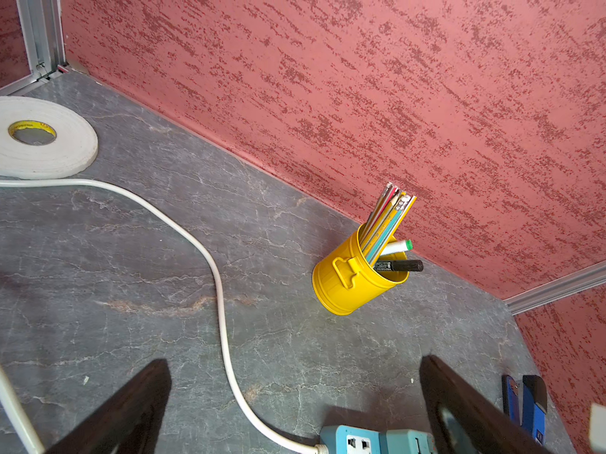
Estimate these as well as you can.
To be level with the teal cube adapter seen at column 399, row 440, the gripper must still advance 8.4 centimetres.
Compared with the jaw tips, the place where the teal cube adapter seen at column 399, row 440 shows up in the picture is lower.
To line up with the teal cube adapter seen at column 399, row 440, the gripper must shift right.
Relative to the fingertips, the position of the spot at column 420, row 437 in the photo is lower.
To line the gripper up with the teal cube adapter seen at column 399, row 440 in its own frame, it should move 11.3 centimetres right and 23.0 centimetres down.
